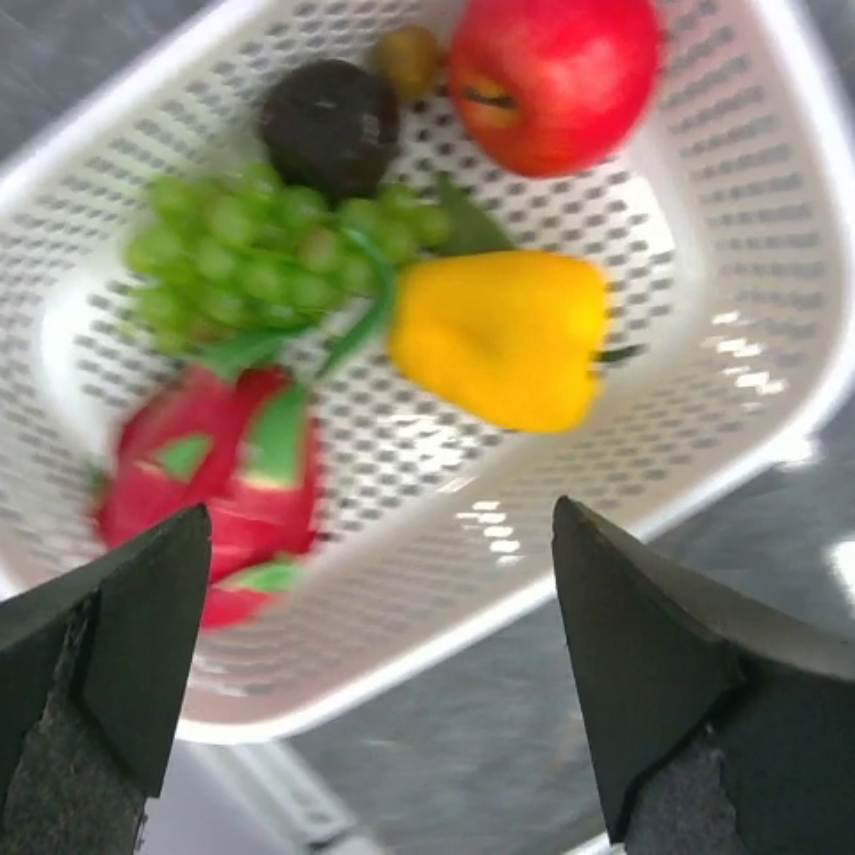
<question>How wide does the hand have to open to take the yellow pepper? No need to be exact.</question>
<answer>8cm</answer>
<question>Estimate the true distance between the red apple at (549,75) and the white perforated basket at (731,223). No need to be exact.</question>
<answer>11cm</answer>
